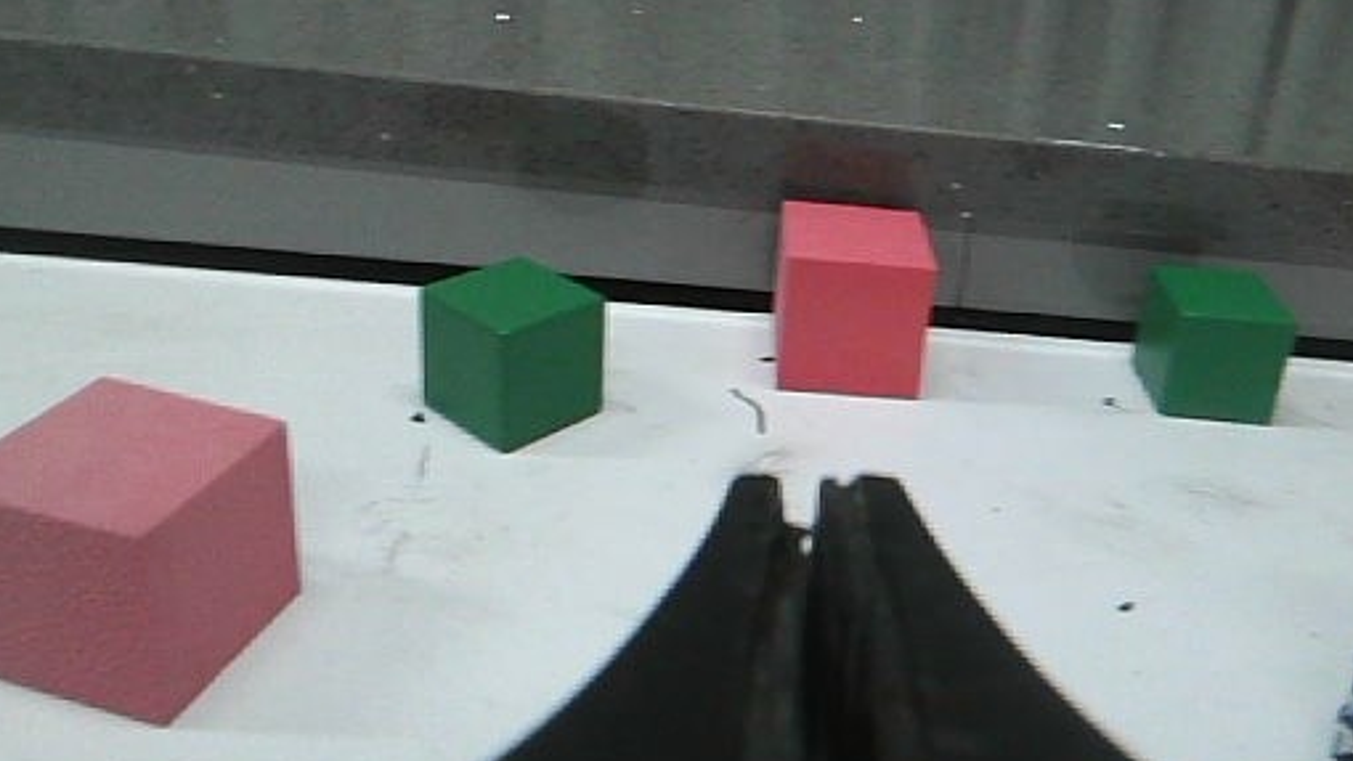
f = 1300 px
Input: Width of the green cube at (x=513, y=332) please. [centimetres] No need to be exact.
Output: 6
